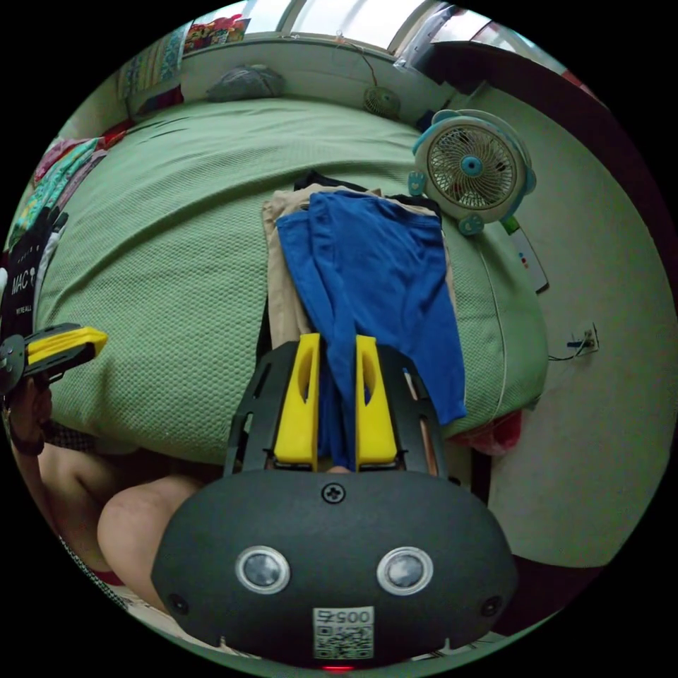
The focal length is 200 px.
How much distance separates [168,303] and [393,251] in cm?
32.8

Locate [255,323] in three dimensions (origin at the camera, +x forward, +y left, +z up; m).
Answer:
(0.231, 0.108, 0.026)

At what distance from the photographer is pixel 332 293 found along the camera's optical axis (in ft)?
0.69

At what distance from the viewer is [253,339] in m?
0.23

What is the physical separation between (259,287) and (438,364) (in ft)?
0.88

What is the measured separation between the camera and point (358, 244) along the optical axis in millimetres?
236

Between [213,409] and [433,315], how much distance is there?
321 millimetres

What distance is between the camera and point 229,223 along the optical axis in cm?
25.2

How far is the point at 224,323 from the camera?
0.731 ft

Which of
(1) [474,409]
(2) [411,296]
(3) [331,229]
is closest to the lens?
(3) [331,229]

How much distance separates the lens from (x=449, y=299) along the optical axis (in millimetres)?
284

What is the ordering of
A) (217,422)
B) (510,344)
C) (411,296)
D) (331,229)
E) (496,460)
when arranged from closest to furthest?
(217,422)
(331,229)
(411,296)
(510,344)
(496,460)

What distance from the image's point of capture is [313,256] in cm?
22.2

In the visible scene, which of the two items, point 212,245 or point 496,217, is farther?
point 496,217

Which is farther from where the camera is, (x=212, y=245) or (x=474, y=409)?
(x=474, y=409)

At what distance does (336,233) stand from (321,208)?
1.74 inches

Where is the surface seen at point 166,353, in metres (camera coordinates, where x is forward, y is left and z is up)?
(0.193, 0.226, -0.012)

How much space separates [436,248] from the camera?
282 millimetres

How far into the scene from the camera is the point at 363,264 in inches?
9.25

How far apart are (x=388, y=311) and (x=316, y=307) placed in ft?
0.29

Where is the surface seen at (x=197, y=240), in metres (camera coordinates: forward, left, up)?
(0.235, 0.227, 0.162)

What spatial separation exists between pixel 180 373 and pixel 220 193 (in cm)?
30.1

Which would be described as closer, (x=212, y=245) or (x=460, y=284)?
(x=212, y=245)
